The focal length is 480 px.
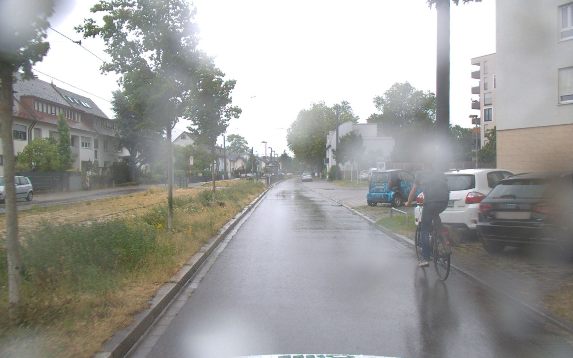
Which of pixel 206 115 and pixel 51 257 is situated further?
pixel 206 115

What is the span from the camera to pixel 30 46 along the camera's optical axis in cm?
396

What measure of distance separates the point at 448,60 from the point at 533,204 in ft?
26.5

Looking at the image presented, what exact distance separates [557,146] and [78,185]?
4077 cm

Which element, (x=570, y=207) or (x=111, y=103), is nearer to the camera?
(x=570, y=207)

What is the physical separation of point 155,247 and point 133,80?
337 centimetres

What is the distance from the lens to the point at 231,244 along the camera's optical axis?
10065mm

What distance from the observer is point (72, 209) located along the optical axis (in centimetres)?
2163

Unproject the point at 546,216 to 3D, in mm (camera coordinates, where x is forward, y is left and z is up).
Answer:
(7825, -4143, -622)

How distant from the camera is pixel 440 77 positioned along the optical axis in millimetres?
14937

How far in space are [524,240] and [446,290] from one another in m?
2.26

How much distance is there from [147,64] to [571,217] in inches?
350

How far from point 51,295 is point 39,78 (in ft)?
6.46

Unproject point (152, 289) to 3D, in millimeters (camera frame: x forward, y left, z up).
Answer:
(5781, 1666, -1301)

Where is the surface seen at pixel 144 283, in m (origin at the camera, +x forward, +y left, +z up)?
(5.90, 1.79, -1.26)

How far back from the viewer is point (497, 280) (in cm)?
612

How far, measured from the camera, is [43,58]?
427 centimetres

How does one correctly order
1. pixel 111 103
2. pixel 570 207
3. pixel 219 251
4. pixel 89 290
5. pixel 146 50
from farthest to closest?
pixel 111 103, pixel 146 50, pixel 219 251, pixel 570 207, pixel 89 290

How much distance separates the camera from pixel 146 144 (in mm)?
66569

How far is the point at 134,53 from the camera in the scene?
10.2 metres

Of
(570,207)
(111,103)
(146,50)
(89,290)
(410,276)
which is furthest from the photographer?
(111,103)

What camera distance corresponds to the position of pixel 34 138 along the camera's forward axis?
46790 millimetres

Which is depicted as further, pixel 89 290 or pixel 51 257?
pixel 51 257
